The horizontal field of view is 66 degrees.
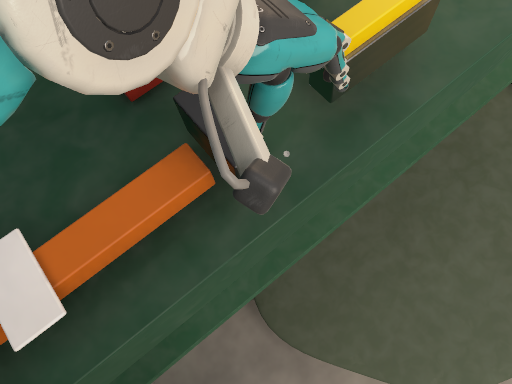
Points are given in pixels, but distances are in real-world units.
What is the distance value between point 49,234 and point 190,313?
0.479ft

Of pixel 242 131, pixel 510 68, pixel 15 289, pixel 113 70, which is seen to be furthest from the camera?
pixel 510 68

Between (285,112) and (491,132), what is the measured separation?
3.704 ft

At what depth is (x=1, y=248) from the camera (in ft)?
0.94

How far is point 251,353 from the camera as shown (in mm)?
1160

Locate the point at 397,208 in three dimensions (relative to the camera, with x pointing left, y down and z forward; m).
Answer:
(-0.422, 0.049, 1.168)

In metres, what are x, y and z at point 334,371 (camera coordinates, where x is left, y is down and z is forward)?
(-0.226, 0.516, 1.125)

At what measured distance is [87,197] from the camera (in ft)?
1.17

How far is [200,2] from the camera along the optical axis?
12.0cm

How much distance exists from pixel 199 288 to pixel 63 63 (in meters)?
0.26

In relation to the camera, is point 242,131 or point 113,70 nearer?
point 113,70

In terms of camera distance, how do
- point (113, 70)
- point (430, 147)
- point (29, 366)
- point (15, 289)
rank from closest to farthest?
1. point (113, 70)
2. point (15, 289)
3. point (29, 366)
4. point (430, 147)

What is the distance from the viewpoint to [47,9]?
84mm

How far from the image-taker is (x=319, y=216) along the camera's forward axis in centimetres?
92.6

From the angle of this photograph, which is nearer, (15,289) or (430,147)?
(15,289)

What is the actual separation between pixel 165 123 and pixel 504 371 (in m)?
1.10

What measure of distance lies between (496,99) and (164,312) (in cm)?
135.7

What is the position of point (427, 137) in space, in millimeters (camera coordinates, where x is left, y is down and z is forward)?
(-430, -137, 981)

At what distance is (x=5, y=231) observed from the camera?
34.9cm

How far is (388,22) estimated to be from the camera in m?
0.30

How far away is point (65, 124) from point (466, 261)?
1.09 m

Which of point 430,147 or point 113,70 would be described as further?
point 430,147

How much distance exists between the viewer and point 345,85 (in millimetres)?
250
